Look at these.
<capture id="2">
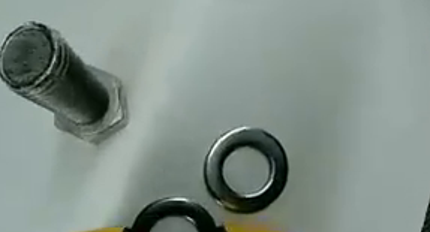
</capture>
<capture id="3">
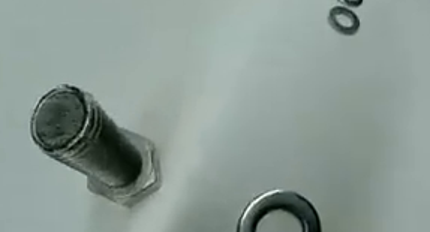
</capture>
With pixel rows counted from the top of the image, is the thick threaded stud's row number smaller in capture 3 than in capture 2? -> No
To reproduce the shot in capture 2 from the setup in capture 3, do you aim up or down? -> Down
